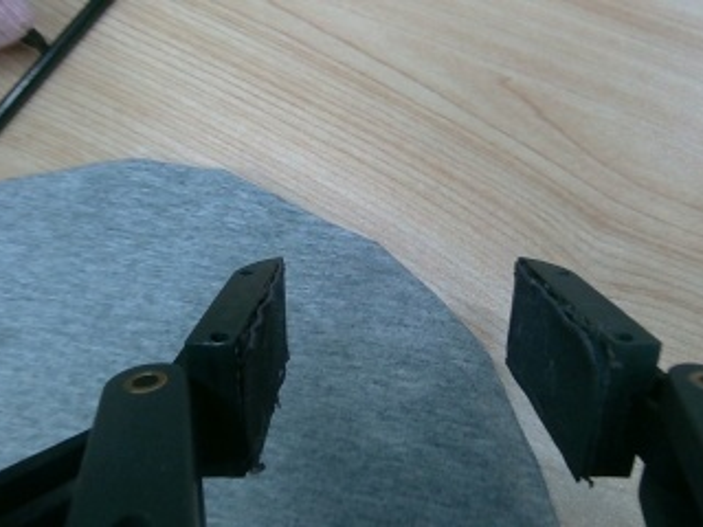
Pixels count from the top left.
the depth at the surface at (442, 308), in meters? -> Roughly 0.120 m from the viewpoint.
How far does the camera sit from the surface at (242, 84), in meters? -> The surface at (242, 84) sits about 0.153 m away.
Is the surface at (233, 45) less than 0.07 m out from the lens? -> no
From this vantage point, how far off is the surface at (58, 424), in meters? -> The depth is 0.121 m.
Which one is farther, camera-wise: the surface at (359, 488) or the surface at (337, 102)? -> Looks like the surface at (337, 102).
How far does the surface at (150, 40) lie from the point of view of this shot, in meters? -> It's about 0.160 m away.
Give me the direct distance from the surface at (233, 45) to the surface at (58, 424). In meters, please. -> Estimated: 0.124 m.
